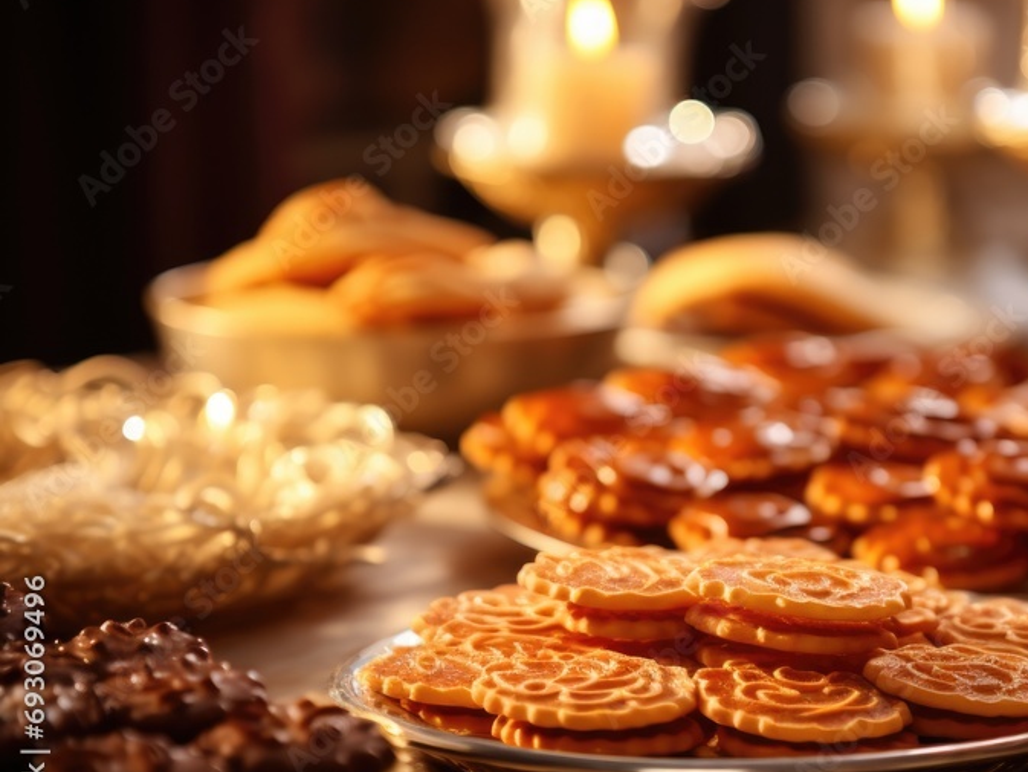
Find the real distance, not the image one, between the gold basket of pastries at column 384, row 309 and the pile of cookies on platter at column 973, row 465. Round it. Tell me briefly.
Around 35 cm.
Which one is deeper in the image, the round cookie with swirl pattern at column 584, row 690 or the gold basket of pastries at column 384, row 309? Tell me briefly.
The gold basket of pastries is the farther one.
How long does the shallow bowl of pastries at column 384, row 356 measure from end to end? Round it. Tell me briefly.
20 cm.
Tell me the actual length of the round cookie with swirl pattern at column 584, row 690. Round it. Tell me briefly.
Best guess, 6 cm.
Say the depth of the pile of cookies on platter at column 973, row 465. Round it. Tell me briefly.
The camera is 104 cm from the pile of cookies on platter at column 973, row 465.
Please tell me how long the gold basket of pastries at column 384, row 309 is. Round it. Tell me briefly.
I'd say 21 cm.
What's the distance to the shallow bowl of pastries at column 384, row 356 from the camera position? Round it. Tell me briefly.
It's about 128 cm away.
